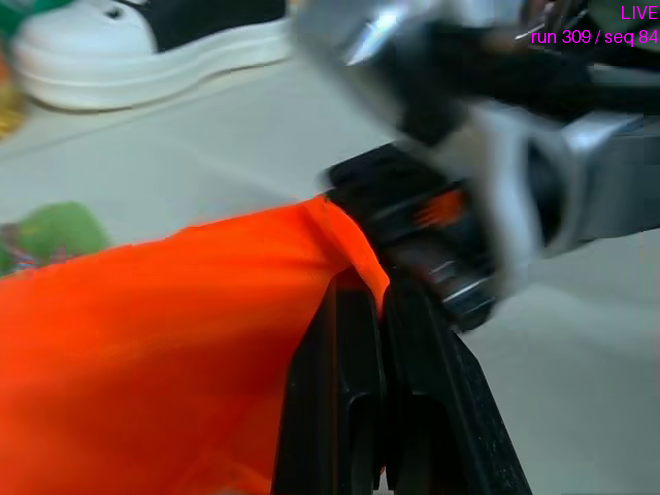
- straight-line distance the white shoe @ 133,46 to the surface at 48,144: 101 mm
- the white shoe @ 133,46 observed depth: 317 mm
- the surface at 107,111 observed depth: 328 mm
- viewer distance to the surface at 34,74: 305 mm
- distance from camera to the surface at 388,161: 124 mm
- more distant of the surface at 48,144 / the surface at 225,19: the surface at 225,19
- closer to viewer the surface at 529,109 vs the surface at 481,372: the surface at 481,372
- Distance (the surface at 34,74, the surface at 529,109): 353 mm
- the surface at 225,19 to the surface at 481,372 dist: 406 mm
